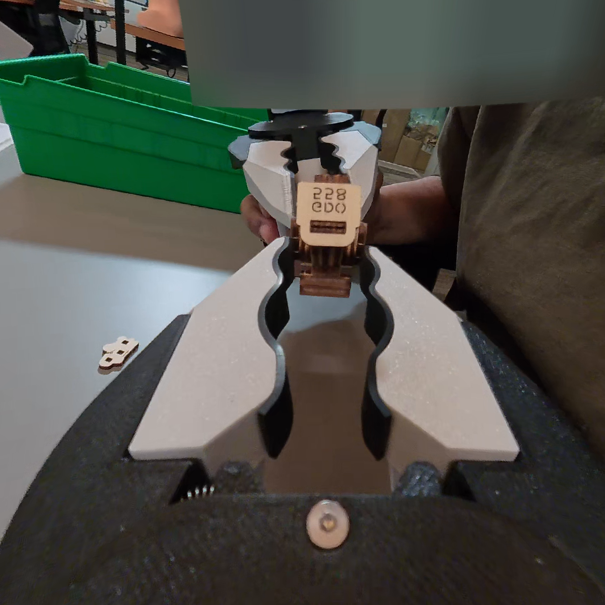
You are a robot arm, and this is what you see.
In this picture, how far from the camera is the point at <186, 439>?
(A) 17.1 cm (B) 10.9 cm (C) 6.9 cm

(C) 6.9 cm

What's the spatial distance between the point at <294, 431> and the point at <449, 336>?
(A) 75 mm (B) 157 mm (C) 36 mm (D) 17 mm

(B) 157 mm

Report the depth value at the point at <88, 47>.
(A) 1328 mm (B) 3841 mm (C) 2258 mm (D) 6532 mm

(B) 3841 mm

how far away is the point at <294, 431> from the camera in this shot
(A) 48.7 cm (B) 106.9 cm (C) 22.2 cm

(C) 22.2 cm

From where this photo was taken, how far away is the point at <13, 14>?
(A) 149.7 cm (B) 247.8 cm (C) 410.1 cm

(B) 247.8 cm

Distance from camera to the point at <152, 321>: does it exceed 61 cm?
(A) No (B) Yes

(A) No

